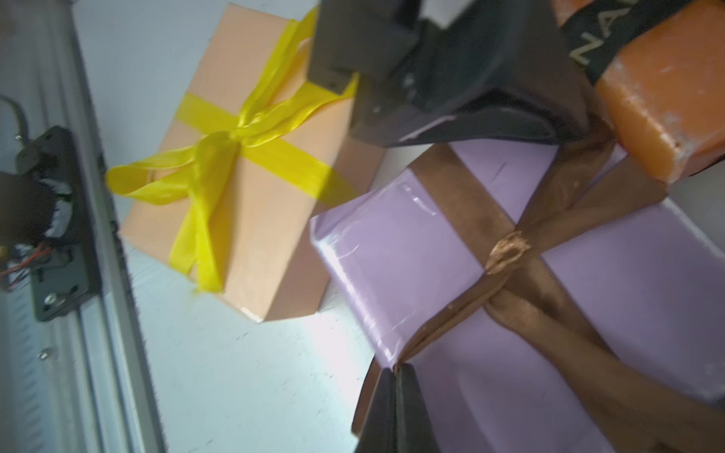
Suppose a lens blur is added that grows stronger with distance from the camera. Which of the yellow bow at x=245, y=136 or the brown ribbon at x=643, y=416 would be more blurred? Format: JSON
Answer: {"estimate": "the yellow bow"}
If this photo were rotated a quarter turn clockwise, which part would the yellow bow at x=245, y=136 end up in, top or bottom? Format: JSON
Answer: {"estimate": "top"}
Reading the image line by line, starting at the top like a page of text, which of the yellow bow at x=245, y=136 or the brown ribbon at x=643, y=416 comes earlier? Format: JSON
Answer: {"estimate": "the yellow bow"}
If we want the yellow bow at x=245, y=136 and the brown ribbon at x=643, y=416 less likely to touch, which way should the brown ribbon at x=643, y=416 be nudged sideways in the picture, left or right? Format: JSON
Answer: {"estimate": "right"}
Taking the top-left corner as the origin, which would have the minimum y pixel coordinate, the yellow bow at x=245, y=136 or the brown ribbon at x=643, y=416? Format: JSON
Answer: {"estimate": "the yellow bow"}
